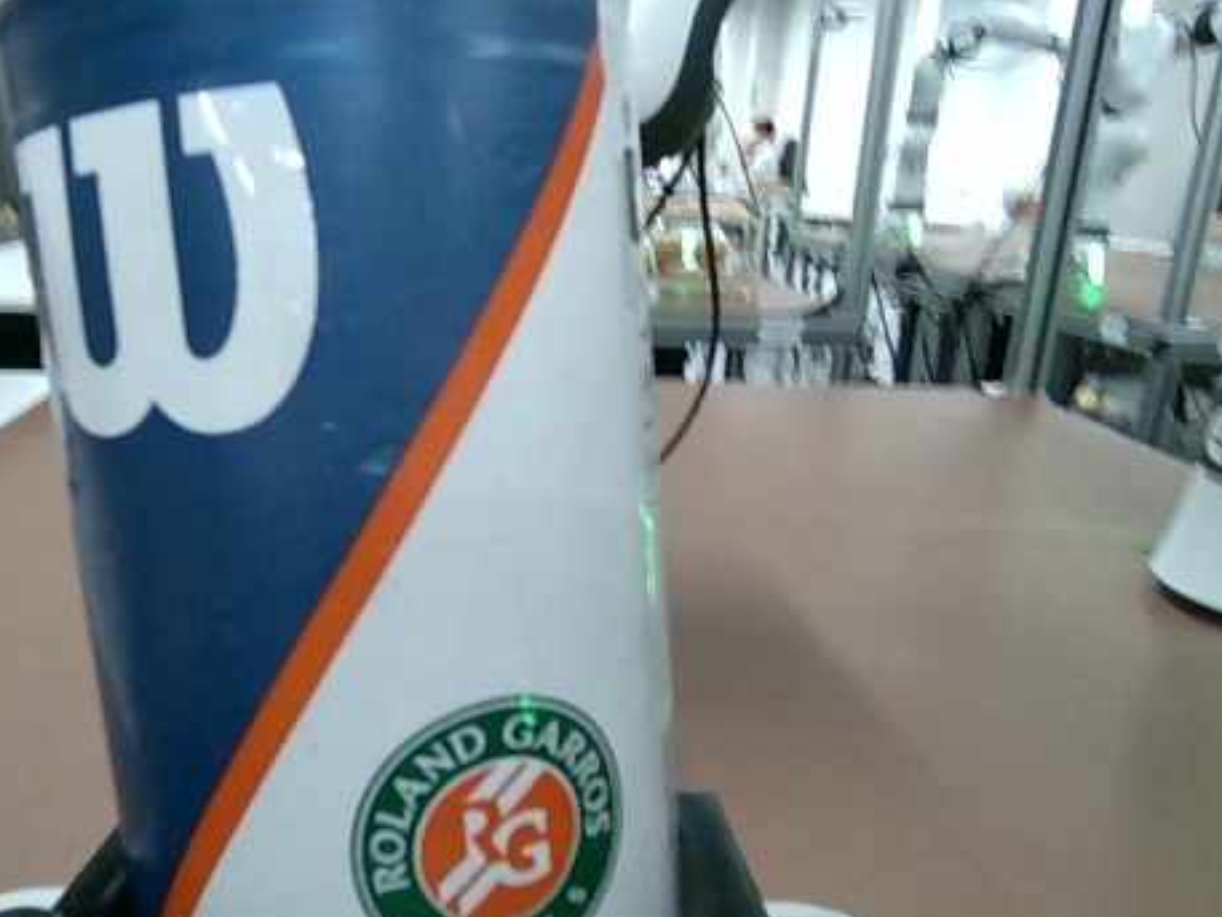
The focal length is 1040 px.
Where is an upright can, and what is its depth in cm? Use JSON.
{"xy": [356, 469], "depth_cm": 9.9}
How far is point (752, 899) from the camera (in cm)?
12.4
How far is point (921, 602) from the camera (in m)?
0.693
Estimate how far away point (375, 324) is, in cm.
9.7
